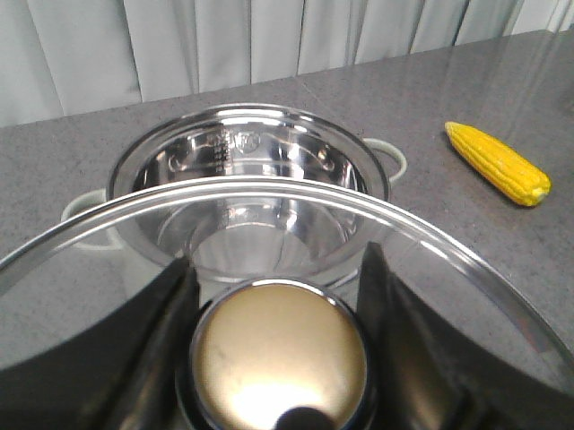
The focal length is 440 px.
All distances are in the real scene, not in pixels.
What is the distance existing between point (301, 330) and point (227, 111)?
376 mm

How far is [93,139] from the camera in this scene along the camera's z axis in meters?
0.626

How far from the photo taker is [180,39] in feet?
2.203

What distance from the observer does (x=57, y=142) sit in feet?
2.020

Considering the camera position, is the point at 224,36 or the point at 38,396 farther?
the point at 224,36

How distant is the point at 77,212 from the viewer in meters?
0.363

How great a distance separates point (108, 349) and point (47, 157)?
59.7 cm

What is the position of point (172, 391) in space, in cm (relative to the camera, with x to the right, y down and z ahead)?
(-2.4, 4.1, 9.2)

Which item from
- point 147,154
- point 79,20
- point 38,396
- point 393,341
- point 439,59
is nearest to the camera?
point 38,396

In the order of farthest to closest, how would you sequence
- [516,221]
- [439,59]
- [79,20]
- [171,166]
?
[439,59] → [79,20] → [516,221] → [171,166]

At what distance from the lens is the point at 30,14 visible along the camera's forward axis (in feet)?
1.827

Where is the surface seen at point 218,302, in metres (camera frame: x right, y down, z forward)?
(-0.016, 0.025, 0.102)

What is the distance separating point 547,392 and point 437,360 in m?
0.017

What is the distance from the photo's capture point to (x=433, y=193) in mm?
580

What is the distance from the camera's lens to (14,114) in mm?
631

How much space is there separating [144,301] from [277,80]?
746mm

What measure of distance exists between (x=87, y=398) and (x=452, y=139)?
2.134ft

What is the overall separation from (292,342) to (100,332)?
0.128 feet

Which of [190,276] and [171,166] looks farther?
[171,166]

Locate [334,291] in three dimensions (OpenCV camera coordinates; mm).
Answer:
(24, 50, 226)

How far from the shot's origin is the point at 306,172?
464mm

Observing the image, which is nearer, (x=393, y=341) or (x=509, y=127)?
(x=393, y=341)

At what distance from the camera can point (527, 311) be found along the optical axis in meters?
0.157
